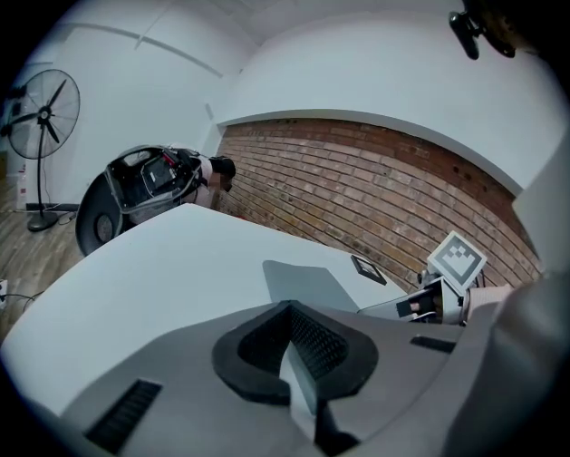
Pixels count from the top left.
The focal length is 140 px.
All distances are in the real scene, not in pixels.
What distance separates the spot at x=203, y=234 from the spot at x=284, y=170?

It's about 816 mm.

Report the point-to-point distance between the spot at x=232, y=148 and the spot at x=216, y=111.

Straight line: 697 mm.

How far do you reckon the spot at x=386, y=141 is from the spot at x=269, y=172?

807 mm or so.

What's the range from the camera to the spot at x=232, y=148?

1385 mm or so.

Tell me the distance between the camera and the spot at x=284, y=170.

About 943 mm from the camera.

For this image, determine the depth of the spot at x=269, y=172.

1025 mm from the camera.

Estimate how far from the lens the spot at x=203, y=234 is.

I'd estimate 269 mm.

